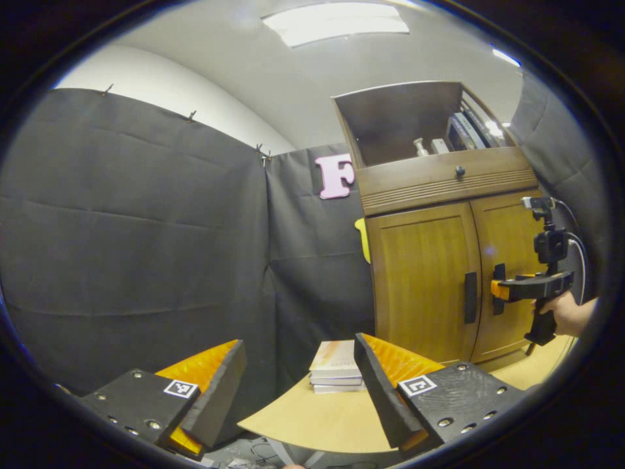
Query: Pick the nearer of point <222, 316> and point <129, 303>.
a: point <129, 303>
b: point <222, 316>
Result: a: point <129, 303>
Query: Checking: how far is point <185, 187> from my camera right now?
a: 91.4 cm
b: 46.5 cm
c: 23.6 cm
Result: a: 91.4 cm
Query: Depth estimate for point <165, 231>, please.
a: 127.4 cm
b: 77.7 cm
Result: b: 77.7 cm
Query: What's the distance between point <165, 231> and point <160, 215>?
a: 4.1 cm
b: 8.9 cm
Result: b: 8.9 cm
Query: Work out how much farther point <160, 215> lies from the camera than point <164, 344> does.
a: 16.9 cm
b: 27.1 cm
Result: a: 16.9 cm
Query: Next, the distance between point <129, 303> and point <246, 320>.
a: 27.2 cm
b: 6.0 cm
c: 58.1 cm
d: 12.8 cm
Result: c: 58.1 cm
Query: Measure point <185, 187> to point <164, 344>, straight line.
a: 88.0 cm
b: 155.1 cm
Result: a: 88.0 cm
